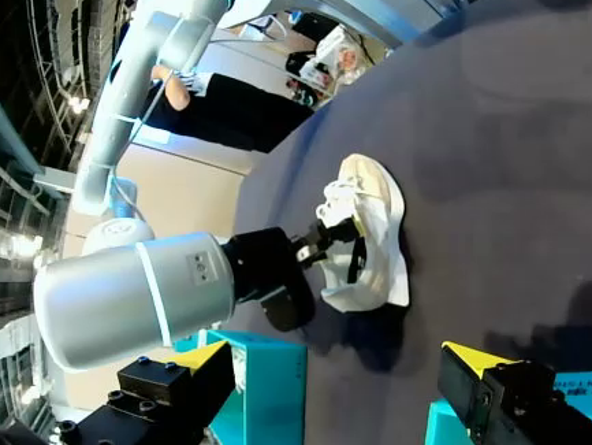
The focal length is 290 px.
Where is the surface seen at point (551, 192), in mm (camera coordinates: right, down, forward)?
(289, -40, 234)

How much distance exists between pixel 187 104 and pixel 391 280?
1309 millimetres

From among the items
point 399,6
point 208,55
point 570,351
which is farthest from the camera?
point 208,55

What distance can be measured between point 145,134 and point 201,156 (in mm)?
544

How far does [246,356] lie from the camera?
0.510m

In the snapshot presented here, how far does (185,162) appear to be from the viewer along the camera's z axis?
2281 mm

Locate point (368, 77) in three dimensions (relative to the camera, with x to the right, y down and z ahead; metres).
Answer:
(0.164, -0.354, 0.622)

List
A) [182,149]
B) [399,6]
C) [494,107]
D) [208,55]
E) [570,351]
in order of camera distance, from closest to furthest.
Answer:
[570,351] → [494,107] → [399,6] → [182,149] → [208,55]

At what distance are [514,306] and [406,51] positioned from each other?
54.6 centimetres

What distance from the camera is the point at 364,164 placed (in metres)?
0.466

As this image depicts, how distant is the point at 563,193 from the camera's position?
21.9 centimetres

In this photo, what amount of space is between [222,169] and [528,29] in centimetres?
239.5

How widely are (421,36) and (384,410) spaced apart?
28.34 inches

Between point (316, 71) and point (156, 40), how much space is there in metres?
2.346

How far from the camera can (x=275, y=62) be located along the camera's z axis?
2.861 metres

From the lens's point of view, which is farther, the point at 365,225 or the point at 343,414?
the point at 343,414

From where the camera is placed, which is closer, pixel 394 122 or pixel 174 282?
pixel 174 282

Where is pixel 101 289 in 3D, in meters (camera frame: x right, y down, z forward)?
(-0.154, 0.048, 0.184)

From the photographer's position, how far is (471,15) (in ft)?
1.225

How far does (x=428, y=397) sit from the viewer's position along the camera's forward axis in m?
0.308

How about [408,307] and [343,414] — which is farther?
[343,414]

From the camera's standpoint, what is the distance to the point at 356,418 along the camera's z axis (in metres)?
0.407

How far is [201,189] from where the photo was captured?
2.348m
